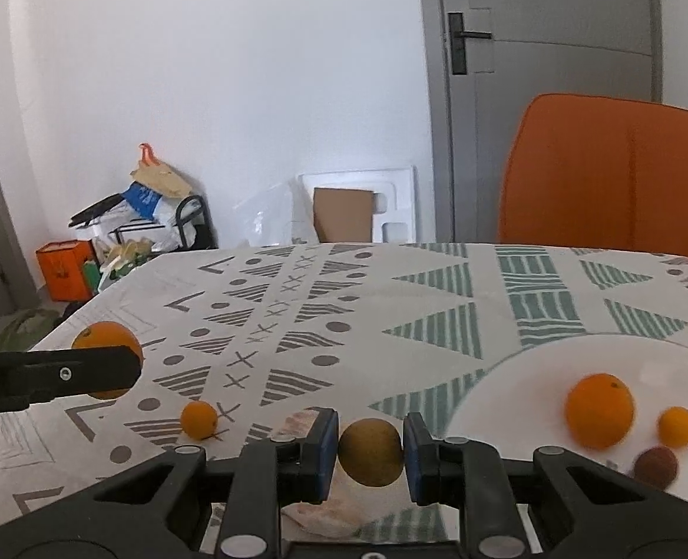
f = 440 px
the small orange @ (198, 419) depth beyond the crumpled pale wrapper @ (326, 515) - 6.8 cm
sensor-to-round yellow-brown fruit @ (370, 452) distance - 11.4 cm
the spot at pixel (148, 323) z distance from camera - 41.0 cm
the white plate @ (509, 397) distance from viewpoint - 22.1 cm
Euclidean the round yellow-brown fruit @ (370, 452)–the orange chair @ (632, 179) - 71.3 cm
